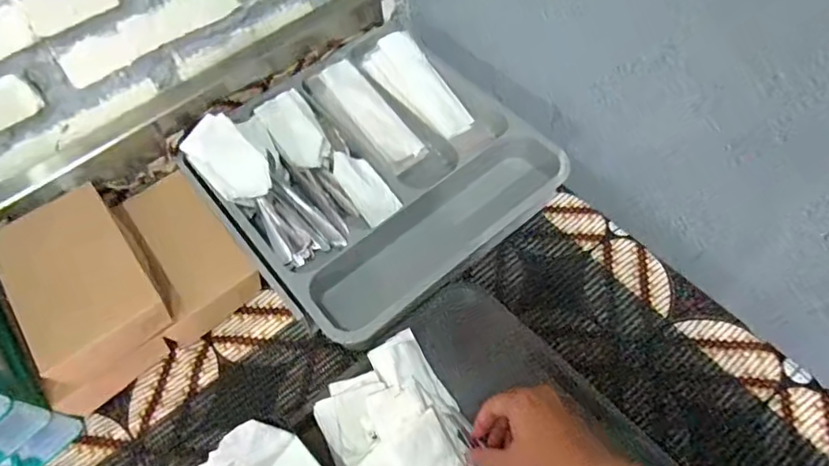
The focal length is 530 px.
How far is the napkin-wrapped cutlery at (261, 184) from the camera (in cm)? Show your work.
Edges: (198, 123), (325, 251)
Actual size ≈ 20.1 cm
Size in pixels = √((325 - 198)² + (251 - 123)²) = 180 px
Depth = focal length · actual size / size in pixels = 530 · 20.1 / 180 = 59.2 cm
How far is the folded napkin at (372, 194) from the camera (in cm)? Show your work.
Edges: (334, 151), (388, 218)
Actual size ≈ 9.8 cm
Size in pixels = √((388 - 334)² + (218 - 151)²) = 86 px
Depth = focal length · actual size / size in pixels = 530 · 9.8 / 86 = 60.4 cm
